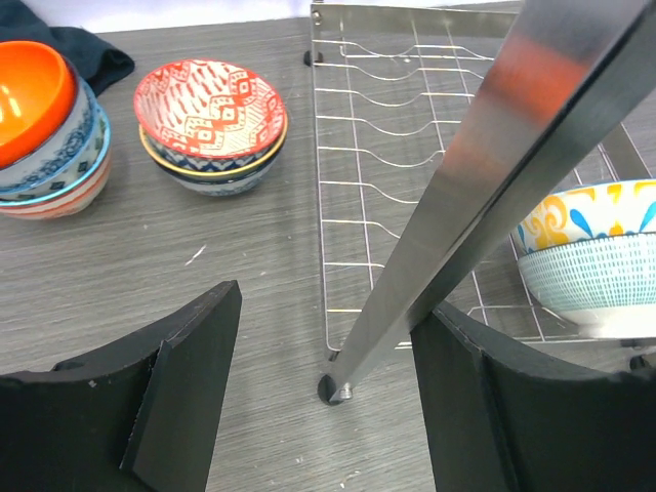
Which is farther from the spot the photo was taken from, the yellow-and-blue floral bowl at (620,207) or the red patterned bowl at (210,115)?
=> red patterned bowl
Would the red patterned bowl at (210,115) make it through a 17 centimetres-wide passage?
=> Yes.
What's the depth of the dish rack at (395,82) in this frame? [cm] Just the number.
=> 47.9
